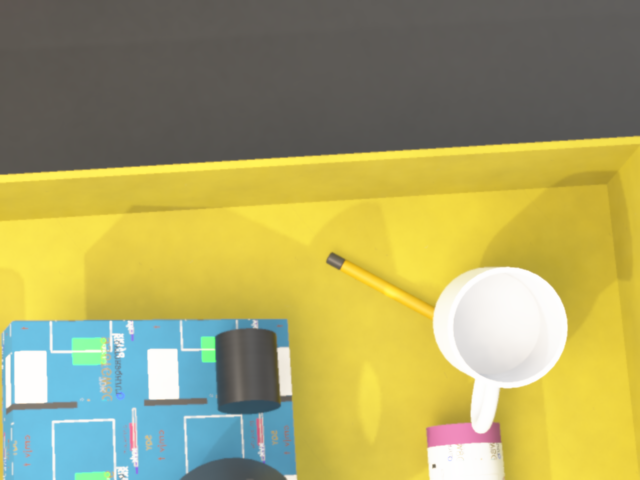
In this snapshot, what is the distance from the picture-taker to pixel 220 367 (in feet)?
3.011

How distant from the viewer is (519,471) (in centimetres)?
100.4

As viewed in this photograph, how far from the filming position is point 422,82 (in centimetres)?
107.1

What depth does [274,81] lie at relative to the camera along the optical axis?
3.515 ft

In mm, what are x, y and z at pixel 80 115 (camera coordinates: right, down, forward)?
(-193, -101, 1066)

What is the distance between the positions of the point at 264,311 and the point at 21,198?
205 millimetres

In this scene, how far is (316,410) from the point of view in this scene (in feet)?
3.326

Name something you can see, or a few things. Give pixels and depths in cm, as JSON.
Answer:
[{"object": "cylinder", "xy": [247, 371], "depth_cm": 90.7}]

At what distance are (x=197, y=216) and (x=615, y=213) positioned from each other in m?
0.328

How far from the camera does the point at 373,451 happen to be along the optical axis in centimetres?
100.7

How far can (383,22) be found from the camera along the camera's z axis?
1082 millimetres

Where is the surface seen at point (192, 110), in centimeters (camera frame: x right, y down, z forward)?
(-10.3, -10.5, 106.6)

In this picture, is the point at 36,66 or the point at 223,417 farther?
the point at 36,66

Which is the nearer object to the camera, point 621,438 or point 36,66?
point 621,438

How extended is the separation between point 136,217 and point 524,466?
1.176 ft

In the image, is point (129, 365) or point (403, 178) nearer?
point (129, 365)

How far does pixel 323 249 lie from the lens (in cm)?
104.0

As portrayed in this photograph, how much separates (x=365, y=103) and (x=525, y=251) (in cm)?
17.5
